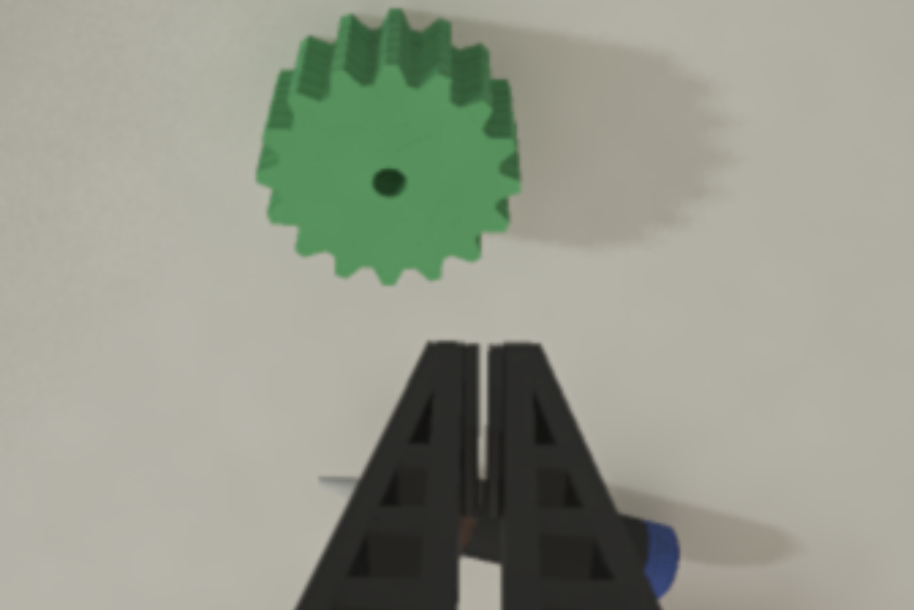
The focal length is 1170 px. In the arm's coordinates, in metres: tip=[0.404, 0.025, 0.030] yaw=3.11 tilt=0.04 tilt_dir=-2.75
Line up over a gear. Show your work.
Gear: at (390, 126)
Where the gripper would land: (472, 44)
Gap right in the image: about -0.014 m
Gap up in the image: about -0.004 m
Image right, in the arm's axes = (cos(yaw), sin(yaw)) = (cos(3.11), sin(3.11)) = (-1.000, 0.032)
Image up, in the arm's axes = (-sin(yaw), cos(yaw)) = (-0.032, -1.000)
Move = gap right * image right + gap up * image up = -0.014 * (-1.000, 0.032) + (-0.004) * (-0.032, -1.000) = (0.014, 0.004) m
Goal = tip + move = (0.404, 0.025) + (0.014, 0.004) = (0.418, 0.029) m
Distance to move = sqrt(0.014^2 + 0.004^2) = 0.015 m
Lined up to begin with (within 0.02 m)? 0.015 < 0.02, so yes
